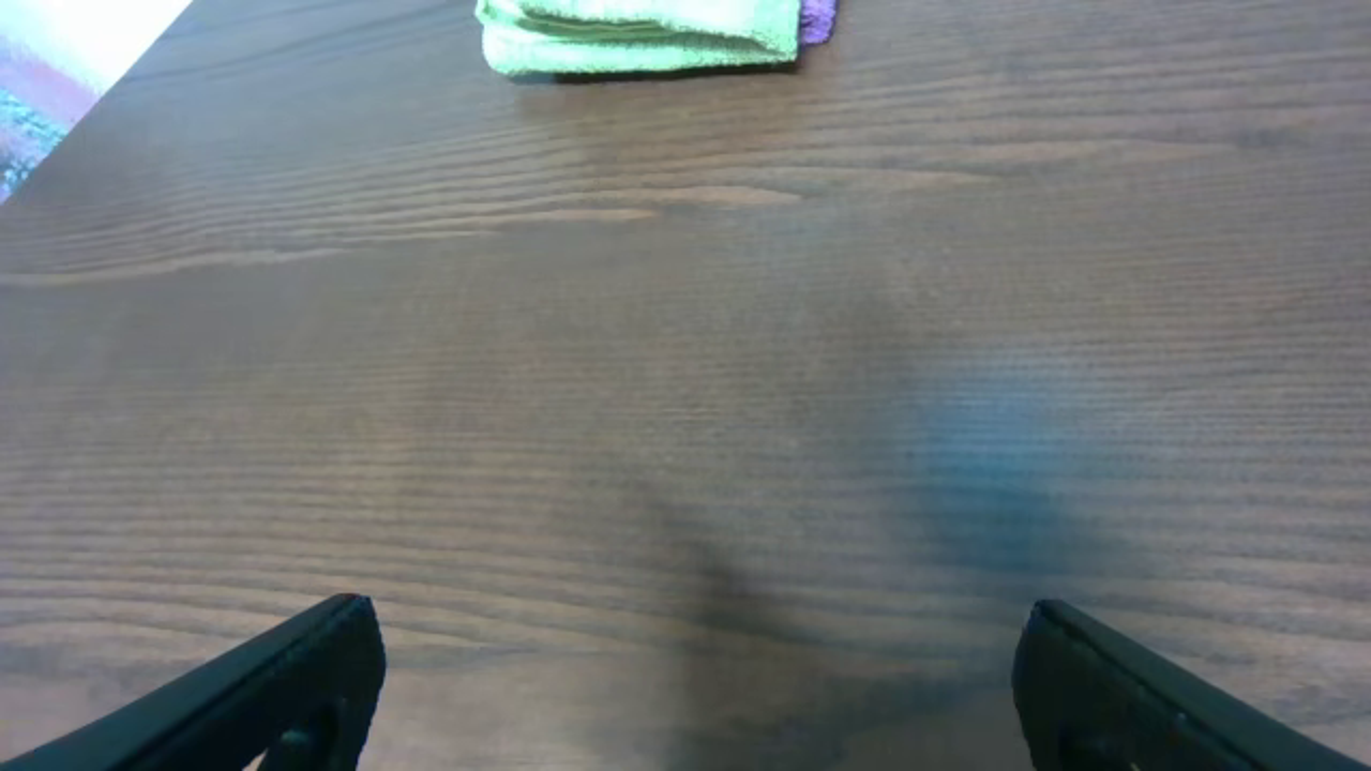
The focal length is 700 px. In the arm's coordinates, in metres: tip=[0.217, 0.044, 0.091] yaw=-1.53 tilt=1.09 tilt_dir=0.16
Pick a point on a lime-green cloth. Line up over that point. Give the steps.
Lime-green cloth: pixel (549, 35)
Going straight down, the gripper lands at: (770, 745)
Offset right in the image ~ -0.087 m
Offset up in the image ~ 0.313 m
Image right, in the arm's axes = (cos(yaw), sin(yaw)) = (cos(-1.53), sin(-1.53)) = (0.041, -0.999)
Image up, in the arm's axes = (-sin(yaw), cos(yaw)) = (0.999, 0.041)
Move = offset right * image right + offset up * image up = -0.087 * (0.041, -0.999) + 0.313 * (0.999, 0.041) = (0.309, 0.100) m
Target = tip + move = (0.217, 0.044) + (0.309, 0.100) = (0.526, 0.144) m
Length of the move = sqrt(0.309**2 + 0.100**2) = 0.325 m
Lined up to begin with (within 0.02 m)? 0.325 >= 0.02, so no
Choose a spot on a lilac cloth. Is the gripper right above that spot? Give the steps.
Lilac cloth: pixel (821, 35)
Going straight down, the gripper lands at: (770, 745)
Offset right in the image ~ 0.045 m
Offset up in the image ~ 0.310 m
Image right, in the arm's axes = (cos(yaw), sin(yaw)) = (cos(-1.53), sin(-1.53)) = (0.041, -0.999)
Image up, in the arm's axes = (-sin(yaw), cos(yaw)) = (0.999, 0.041)
Move = offset right * image right + offset up * image up = 0.045 * (0.041, -0.999) + 0.310 * (0.999, 0.041) = (0.312, -0.032) m
Target = tip + move = (0.217, 0.044) + (0.312, -0.032) = (0.529, 0.012) m
Length of the move = sqrt(0.312**2 + (-0.032)**2) = 0.314 m
Lined up (within 0.02 m)? 0.314 >= 0.02, so no
